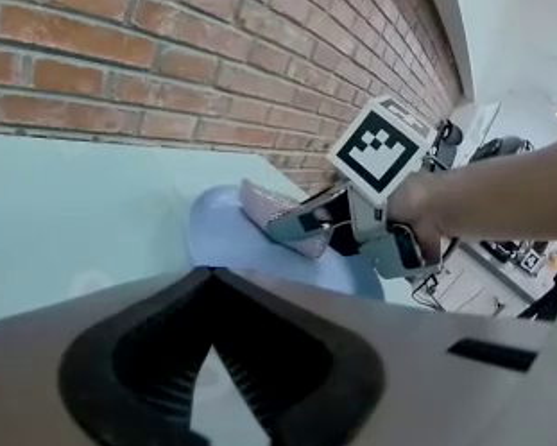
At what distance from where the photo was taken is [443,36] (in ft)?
3.531

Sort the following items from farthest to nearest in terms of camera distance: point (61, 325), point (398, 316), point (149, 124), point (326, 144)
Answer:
point (326, 144), point (149, 124), point (398, 316), point (61, 325)

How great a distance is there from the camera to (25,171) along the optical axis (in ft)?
0.734

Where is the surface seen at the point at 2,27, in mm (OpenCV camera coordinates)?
(-318, -211, 151)

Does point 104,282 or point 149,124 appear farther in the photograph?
point 149,124

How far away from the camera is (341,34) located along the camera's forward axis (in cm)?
57.6

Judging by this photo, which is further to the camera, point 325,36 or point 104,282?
point 325,36

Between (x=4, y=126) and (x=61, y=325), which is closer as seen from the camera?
(x=61, y=325)

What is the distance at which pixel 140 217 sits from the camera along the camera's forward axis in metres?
0.285

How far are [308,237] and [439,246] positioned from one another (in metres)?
0.129

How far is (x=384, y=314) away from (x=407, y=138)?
173mm

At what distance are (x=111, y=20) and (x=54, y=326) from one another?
37.8 cm

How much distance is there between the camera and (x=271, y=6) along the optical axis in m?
0.394

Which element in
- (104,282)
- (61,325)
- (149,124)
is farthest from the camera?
(149,124)

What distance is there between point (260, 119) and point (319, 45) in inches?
8.99

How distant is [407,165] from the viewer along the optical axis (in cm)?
21.8

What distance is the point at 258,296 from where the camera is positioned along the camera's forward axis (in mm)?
93

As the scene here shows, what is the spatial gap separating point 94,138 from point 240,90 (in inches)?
11.59

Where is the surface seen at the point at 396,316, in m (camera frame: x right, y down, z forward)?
(0.036, 0.029, 0.085)

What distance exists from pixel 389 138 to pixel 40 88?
41.8 cm

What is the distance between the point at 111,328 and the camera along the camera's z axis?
0.210 ft

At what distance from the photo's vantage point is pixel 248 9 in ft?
1.210

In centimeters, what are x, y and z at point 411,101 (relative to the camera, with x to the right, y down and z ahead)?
(66.4, -53.7, 120.5)
